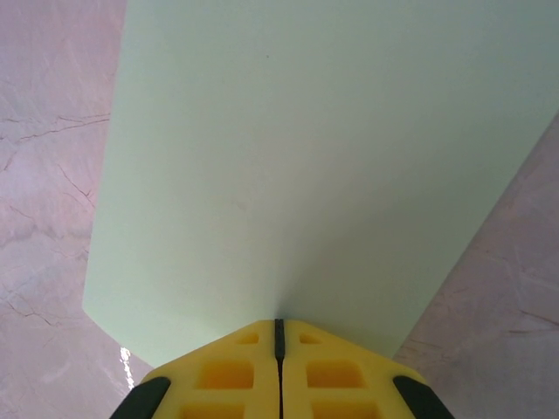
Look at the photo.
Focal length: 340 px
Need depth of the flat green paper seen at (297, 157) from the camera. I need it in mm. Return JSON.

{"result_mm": 78}

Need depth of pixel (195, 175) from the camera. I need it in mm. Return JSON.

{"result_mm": 93}

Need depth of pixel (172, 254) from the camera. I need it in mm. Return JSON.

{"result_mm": 105}

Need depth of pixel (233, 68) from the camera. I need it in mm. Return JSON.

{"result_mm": 80}

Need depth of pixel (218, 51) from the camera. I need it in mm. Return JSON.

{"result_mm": 80}

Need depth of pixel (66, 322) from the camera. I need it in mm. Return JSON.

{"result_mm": 146}

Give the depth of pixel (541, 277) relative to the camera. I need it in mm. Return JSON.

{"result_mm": 63}

